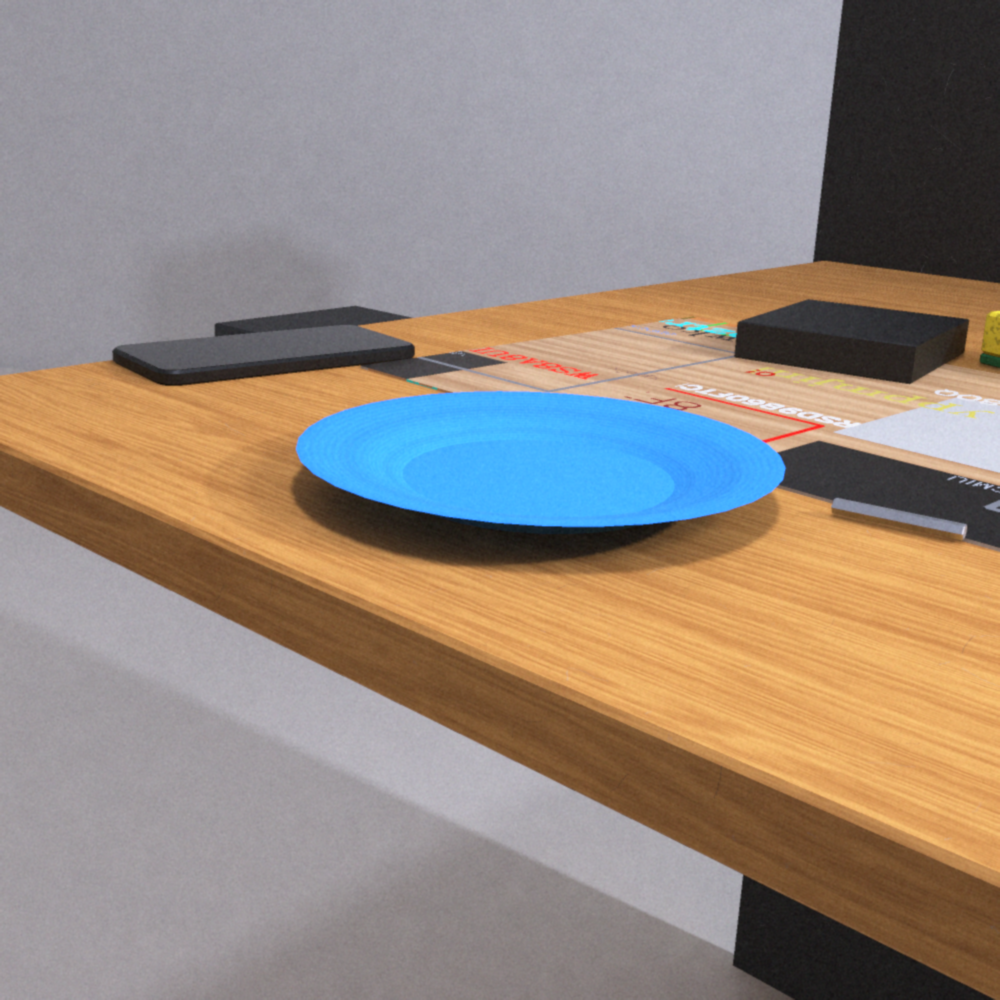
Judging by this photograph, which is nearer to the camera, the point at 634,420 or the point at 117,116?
the point at 634,420

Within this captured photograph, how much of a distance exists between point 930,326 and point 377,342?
32.4 cm

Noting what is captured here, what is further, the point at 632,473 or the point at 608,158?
the point at 608,158

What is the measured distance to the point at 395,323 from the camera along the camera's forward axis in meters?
0.812

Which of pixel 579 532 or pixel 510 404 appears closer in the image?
pixel 579 532

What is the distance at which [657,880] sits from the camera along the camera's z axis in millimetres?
1639

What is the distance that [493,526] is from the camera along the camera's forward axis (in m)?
0.432

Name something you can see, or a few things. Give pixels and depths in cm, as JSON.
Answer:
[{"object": "phone", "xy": [259, 354], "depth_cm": 66.4}]

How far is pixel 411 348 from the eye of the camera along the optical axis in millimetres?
703

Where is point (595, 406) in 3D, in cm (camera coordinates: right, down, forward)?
(4.2, -4.1, 55.4)

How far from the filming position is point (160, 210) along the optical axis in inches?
157.94

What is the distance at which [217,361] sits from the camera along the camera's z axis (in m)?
0.644

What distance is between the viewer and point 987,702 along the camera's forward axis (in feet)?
1.070

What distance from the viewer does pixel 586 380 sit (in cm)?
66.6

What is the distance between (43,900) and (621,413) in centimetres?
129.1

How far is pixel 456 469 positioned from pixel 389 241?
3.486 m

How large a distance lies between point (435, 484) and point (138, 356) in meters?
0.251

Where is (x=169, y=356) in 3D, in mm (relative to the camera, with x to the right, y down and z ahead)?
(-171, -74, 651)
